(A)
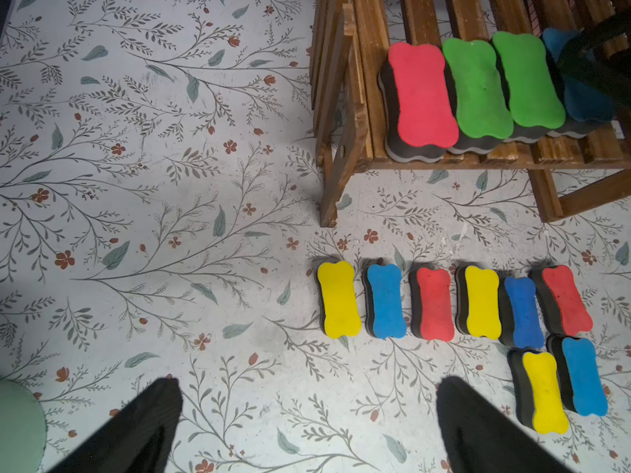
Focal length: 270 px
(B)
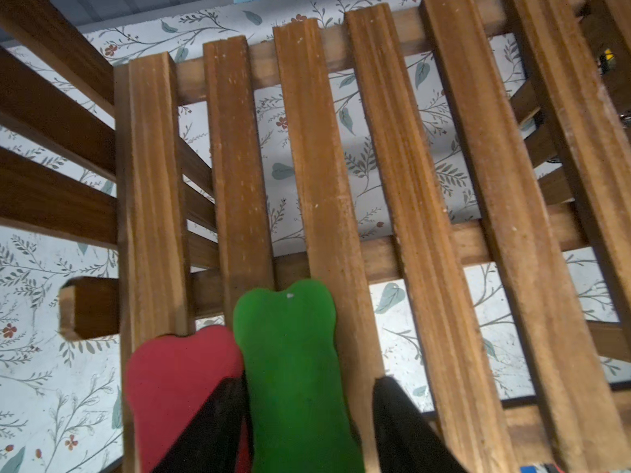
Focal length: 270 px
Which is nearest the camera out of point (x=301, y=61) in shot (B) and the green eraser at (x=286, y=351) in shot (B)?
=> The green eraser at (x=286, y=351) in shot (B).
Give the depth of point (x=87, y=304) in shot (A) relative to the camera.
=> 265 mm.
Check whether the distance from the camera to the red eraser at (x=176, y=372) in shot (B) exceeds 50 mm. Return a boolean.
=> True
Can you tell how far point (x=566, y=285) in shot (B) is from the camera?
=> 114 mm.
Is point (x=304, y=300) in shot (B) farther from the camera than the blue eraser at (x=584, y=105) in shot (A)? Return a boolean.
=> False
